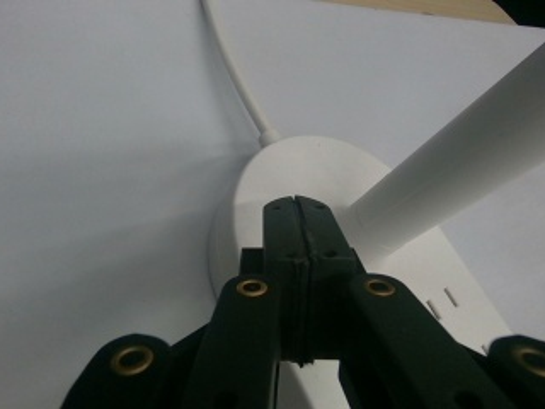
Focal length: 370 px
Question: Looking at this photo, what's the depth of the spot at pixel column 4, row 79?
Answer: About 146 millimetres

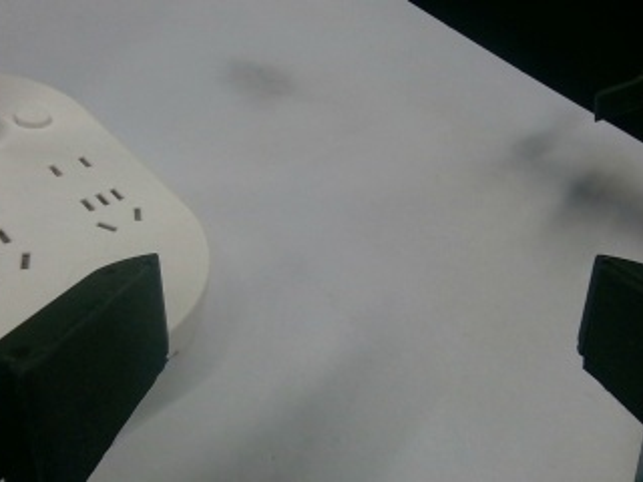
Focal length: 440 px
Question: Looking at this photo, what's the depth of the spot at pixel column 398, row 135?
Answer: About 363 millimetres

